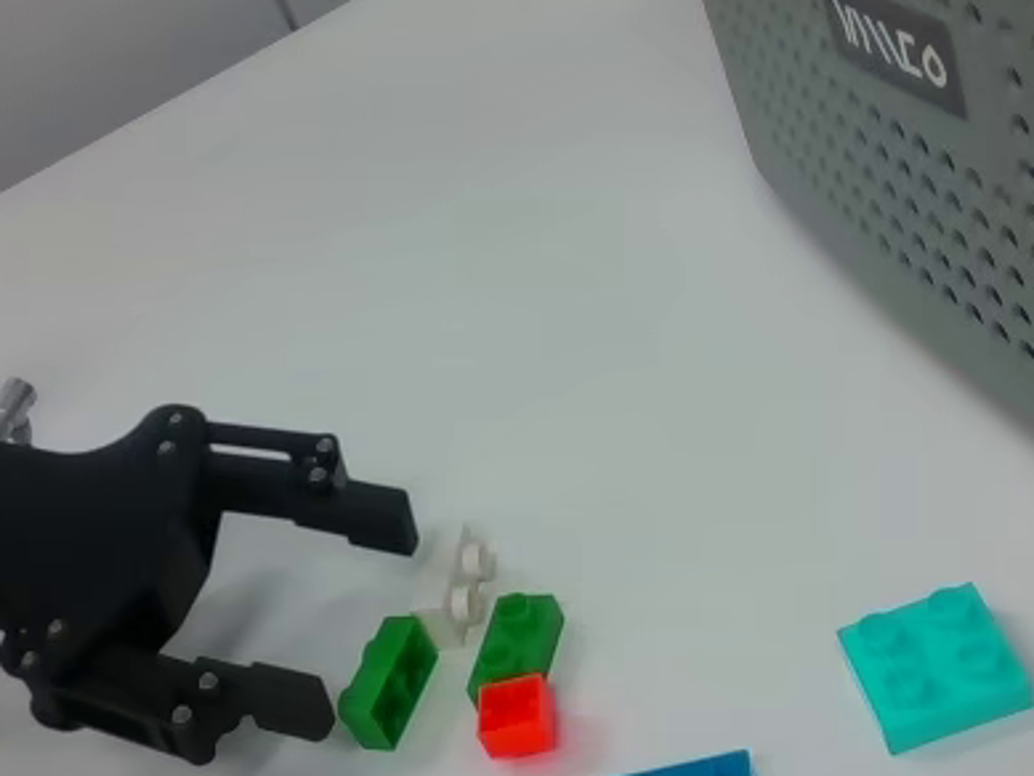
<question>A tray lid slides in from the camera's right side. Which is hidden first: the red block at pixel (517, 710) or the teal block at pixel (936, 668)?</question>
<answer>the teal block</answer>
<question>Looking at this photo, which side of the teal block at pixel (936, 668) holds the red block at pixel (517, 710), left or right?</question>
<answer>left</answer>
